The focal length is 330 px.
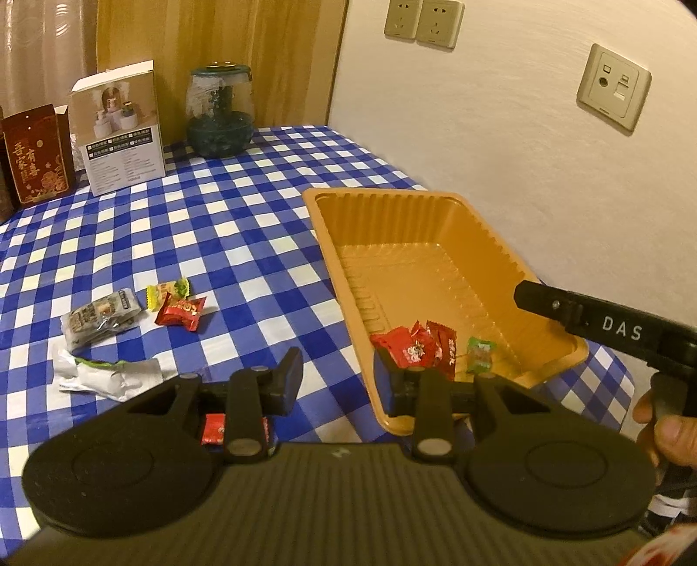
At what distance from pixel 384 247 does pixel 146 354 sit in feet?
0.963

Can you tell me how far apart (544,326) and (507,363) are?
0.053 metres

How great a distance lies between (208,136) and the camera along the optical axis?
0.480 m

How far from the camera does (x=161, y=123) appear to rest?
1.665 feet

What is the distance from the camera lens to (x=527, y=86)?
327 mm

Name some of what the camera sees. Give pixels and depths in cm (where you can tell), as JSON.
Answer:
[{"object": "red candy", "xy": [181, 312], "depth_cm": 26.2}, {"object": "yellow-green candy", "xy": [168, 290], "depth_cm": 28.4}, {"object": "orange plastic tray", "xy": [331, 244]}, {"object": "dark red box", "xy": [37, 153]}, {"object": "white carton", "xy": [122, 126], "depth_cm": 36.5}, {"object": "green glass jar", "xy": [220, 113]}]

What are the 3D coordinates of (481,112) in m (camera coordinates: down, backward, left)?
(-0.240, -0.404, -0.210)

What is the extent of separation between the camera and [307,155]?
0.572 meters

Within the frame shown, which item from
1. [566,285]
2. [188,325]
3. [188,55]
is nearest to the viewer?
[188,325]

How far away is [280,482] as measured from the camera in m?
0.050

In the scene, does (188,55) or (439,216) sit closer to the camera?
(439,216)

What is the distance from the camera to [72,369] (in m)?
0.196

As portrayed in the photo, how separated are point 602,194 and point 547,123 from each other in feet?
0.382

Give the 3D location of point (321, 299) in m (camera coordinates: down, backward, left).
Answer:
(0.024, -0.322, 0.017)

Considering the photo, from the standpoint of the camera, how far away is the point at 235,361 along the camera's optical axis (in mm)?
256

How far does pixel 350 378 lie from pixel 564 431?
0.707ft

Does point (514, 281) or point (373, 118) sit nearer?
point (514, 281)

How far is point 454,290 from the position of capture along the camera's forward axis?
36.0cm
